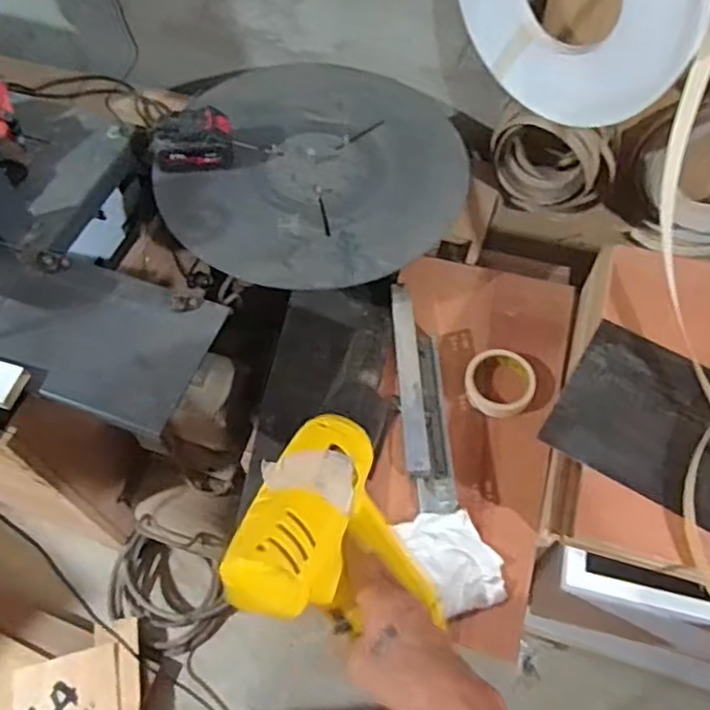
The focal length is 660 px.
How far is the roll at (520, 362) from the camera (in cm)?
92.7
